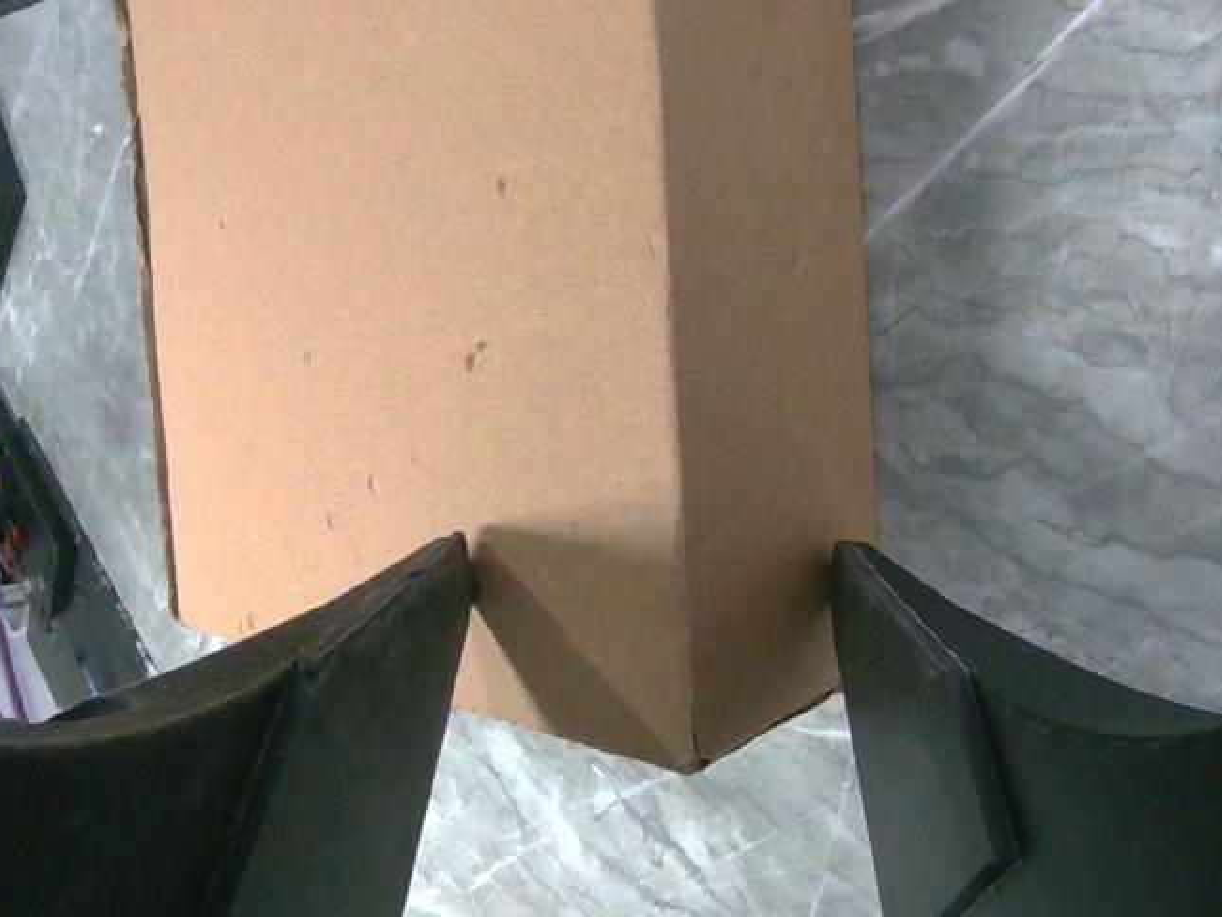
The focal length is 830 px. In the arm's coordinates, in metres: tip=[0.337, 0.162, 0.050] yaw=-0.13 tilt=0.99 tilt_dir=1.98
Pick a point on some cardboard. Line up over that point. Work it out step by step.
Cardboard: at (505, 201)
Going straight down, the gripper lands at: (653, 558)
Gap right in the picture ~ -0.014 m
Gap up in the picture ~ 0.062 m
Picture right, in the arm's axes = (cos(yaw), sin(yaw)) = (cos(-0.13), sin(-0.13)) = (0.992, -0.130)
Picture up, in the arm's axes = (-sin(yaw), cos(yaw)) = (0.130, 0.992)
Move = gap right * picture right + gap up * picture up = -0.014 * (0.992, -0.130) + 0.062 * (0.130, 0.992) = (-0.006, 0.063) m
Goal = tip + move = (0.337, 0.162) + (-0.006, 0.063) = (0.331, 0.225) m
Distance to move = sqrt((-0.006)**2 + 0.063**2) = 0.063 m
Lined up before the move (within 0.02 m)? 0.063 >= 0.02, so no
